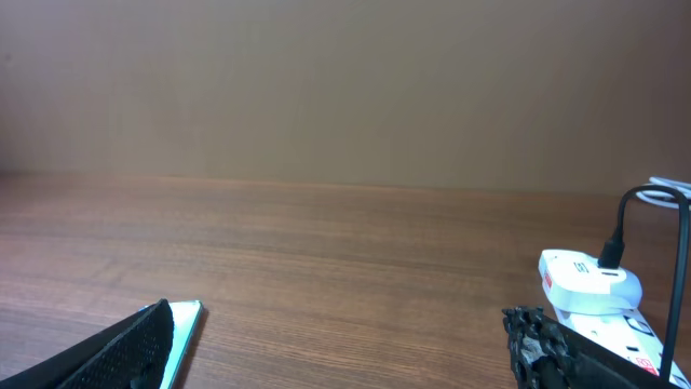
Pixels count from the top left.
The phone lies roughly 315mm from the fingertips.
